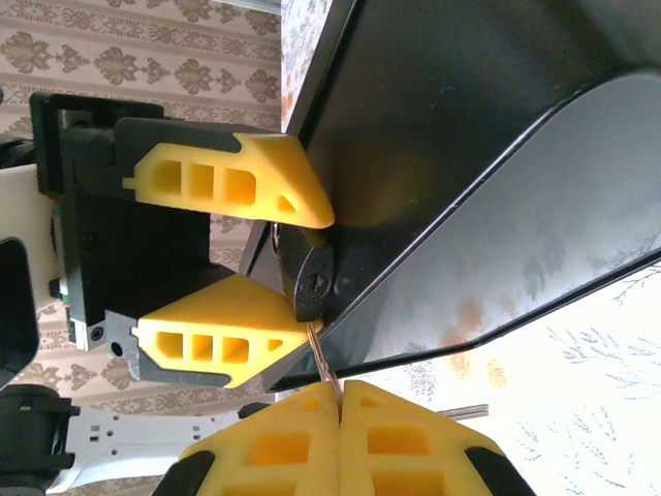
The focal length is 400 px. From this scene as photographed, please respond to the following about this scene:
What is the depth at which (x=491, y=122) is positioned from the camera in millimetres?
79

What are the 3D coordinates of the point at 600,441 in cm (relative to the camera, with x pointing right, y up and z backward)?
(15.4, -11.2, -23.0)

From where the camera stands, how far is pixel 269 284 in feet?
0.65

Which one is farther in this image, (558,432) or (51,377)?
(51,377)

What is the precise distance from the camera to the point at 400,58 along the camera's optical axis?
100 millimetres

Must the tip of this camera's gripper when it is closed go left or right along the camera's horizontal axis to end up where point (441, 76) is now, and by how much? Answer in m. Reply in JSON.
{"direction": "right", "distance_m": 0.023}

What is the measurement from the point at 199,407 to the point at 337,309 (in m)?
0.78

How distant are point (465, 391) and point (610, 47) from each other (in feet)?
1.03

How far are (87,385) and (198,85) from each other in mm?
603

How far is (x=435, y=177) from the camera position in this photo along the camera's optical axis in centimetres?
9.3

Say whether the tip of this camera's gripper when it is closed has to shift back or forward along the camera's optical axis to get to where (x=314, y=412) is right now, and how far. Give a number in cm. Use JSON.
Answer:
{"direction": "back", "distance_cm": 1.8}

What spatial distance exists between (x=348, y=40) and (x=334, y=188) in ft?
0.15

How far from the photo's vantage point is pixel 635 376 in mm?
213

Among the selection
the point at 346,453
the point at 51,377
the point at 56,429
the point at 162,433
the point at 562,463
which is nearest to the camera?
the point at 346,453

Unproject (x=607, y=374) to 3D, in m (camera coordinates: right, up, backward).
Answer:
(0.155, -0.072, -0.226)

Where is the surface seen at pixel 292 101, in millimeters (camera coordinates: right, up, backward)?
(-72, 258, -712)

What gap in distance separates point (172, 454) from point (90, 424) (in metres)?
0.09

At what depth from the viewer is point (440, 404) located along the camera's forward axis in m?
0.36

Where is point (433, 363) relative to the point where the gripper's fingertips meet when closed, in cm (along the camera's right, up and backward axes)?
(9.1, -7.1, -27.8)

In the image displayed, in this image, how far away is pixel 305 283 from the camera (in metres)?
0.13

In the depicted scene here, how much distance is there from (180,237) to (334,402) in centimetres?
12.7

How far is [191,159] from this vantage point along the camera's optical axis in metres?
0.12

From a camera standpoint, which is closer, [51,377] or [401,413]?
[401,413]

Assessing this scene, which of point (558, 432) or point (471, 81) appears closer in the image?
point (471, 81)

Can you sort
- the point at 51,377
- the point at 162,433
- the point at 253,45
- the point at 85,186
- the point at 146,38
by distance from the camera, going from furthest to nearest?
the point at 253,45 > the point at 146,38 > the point at 51,377 > the point at 162,433 > the point at 85,186

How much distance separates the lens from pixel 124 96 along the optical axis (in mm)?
739

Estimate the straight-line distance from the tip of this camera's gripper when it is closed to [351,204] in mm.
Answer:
59
